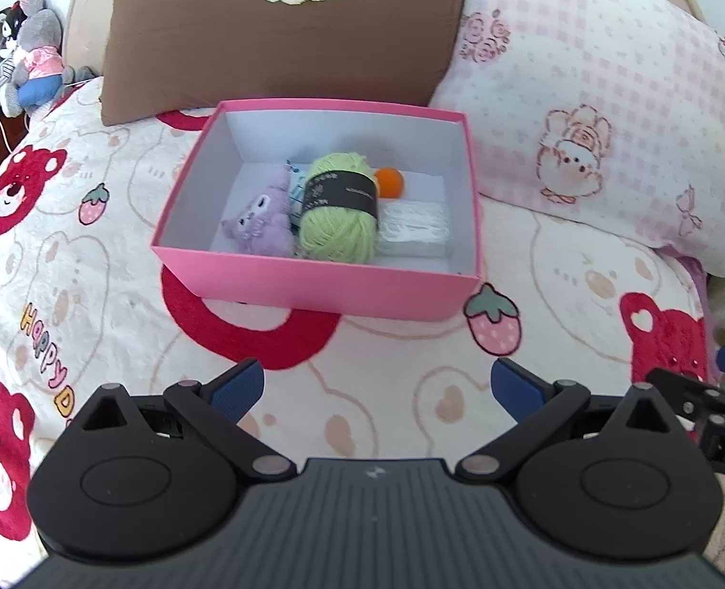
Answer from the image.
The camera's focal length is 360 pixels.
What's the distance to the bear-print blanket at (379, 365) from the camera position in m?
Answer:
about 0.332 m
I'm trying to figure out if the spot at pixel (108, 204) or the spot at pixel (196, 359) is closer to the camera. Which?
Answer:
the spot at pixel (196, 359)
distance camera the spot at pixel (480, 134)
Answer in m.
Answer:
about 0.371 m
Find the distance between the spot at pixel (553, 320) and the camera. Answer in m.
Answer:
about 0.353 m
